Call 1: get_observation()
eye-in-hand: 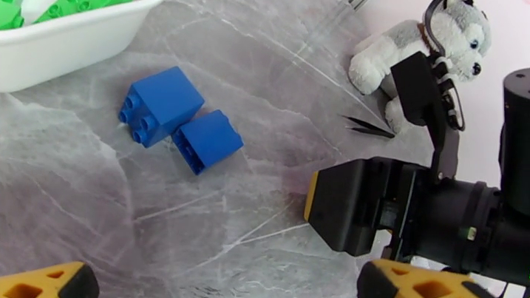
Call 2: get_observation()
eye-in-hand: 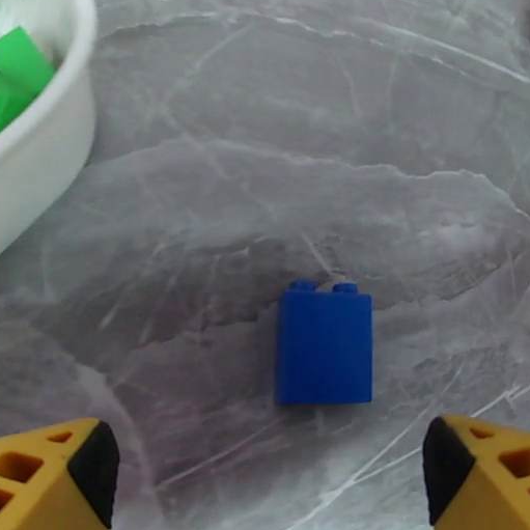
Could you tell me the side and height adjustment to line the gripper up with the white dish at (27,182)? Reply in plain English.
Roughly 84 millimeters left and 39 millimeters up.
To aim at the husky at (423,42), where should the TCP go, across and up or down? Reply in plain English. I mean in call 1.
Move the gripper 251 millimeters right and 33 millimeters up.
